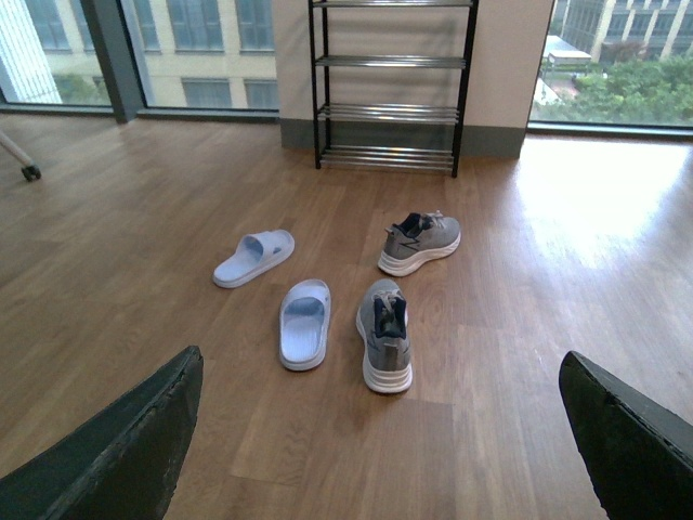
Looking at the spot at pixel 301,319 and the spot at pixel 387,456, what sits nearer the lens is the spot at pixel 387,456.
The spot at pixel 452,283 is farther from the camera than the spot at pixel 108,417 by 35.4 in.
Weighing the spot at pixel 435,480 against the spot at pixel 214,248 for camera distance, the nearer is the spot at pixel 435,480.
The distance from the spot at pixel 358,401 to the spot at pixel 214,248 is 23.9 in.
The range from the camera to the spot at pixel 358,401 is 27.7 in.
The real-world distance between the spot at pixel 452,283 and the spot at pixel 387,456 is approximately 18.0 in.
